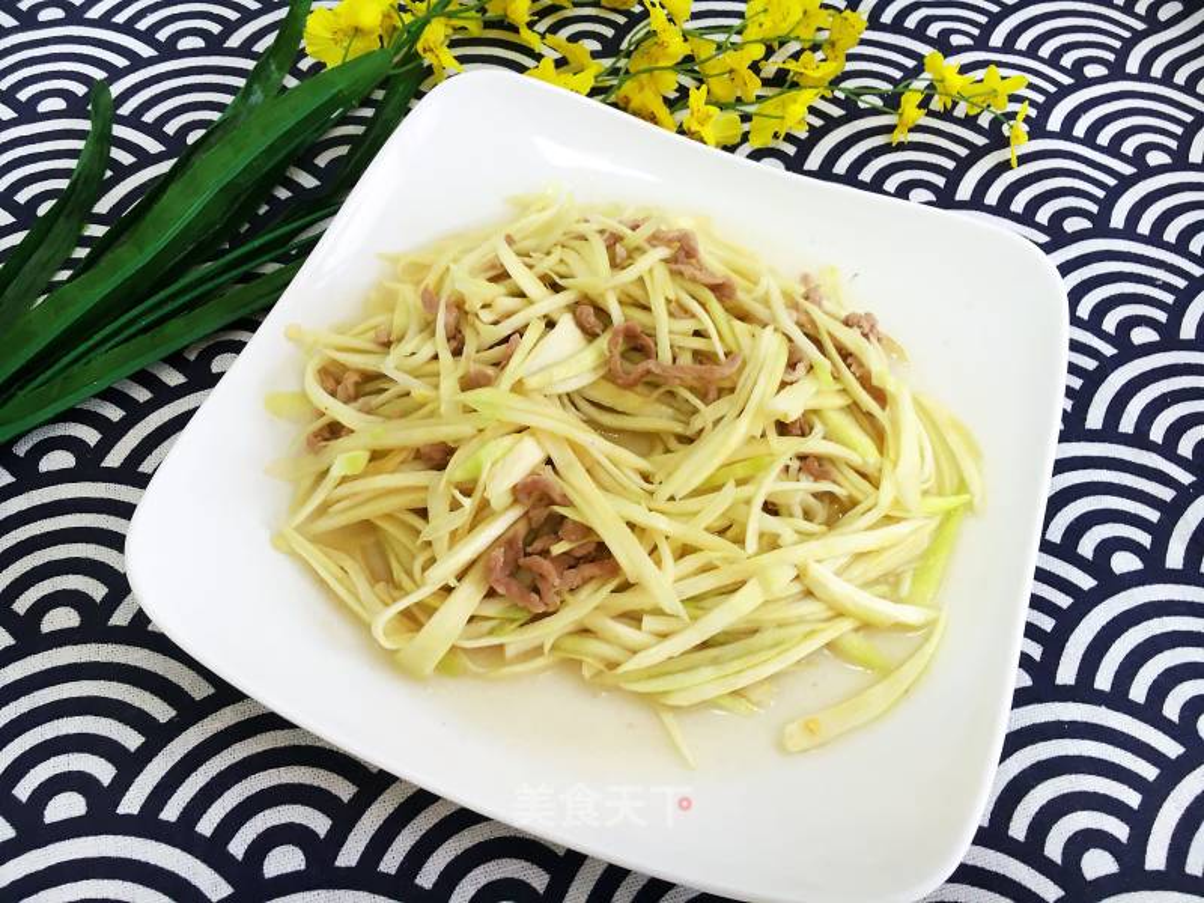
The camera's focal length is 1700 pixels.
Estimate the real-world distance between the yellow flower at [781, 116] and the shredded pork at [659, 367]. Measure in metres.
Answer:
0.136 m
Between the yellow flower at [781, 116] and the shredded pork at [659, 367], which is nearer the lens?
Answer:
The shredded pork
Edge to edge, how wide is the shredded pork at [659, 367]? Measure in metres.
Answer:
0.008 m
